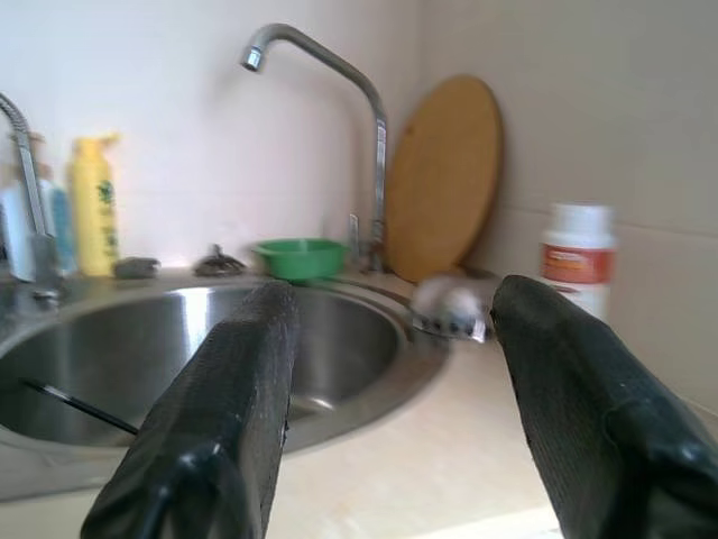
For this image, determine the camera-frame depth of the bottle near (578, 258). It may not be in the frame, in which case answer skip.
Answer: Around 319 mm.
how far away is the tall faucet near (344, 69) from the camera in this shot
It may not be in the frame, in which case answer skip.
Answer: Around 614 mm.
